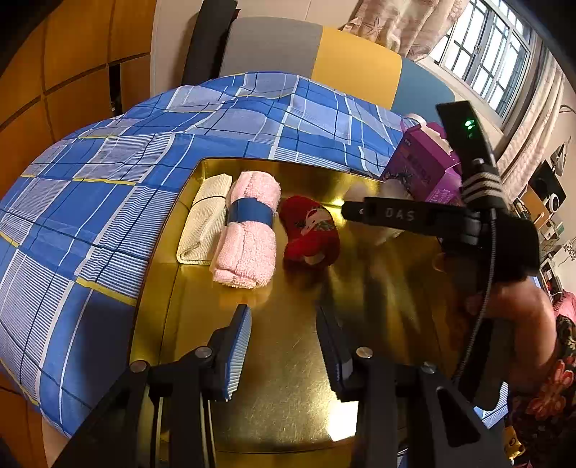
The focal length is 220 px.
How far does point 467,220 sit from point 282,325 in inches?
6.12

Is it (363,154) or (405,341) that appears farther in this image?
(363,154)

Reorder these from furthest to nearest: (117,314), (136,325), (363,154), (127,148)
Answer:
1. (363,154)
2. (127,148)
3. (117,314)
4. (136,325)

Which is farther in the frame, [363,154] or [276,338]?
[363,154]

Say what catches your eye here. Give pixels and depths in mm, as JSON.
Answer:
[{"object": "cream cloth", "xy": [205, 223], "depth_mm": 194}, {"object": "red plush toy", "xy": [310, 230], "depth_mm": 188}, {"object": "blue checked bedspread", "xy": [108, 187], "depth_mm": 238}, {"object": "pink rolled towel", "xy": [250, 230], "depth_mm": 179}]

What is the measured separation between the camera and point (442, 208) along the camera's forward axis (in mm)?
96

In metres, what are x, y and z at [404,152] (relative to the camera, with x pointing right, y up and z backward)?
(0.176, 0.144, -0.264)

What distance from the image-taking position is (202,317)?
170 mm

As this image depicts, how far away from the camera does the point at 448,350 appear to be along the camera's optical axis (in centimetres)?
16.9

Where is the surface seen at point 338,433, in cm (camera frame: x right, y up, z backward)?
(4.4, -14.3, -12.6)

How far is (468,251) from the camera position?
0.304ft

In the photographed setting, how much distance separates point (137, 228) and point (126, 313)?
102mm

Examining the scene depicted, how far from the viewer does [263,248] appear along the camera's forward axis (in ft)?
0.577

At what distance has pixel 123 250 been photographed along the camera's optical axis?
18.9 cm

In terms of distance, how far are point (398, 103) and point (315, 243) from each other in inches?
38.79

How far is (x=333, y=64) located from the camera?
0.641 metres

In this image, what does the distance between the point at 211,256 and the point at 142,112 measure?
1.791 ft

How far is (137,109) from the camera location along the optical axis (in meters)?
0.427
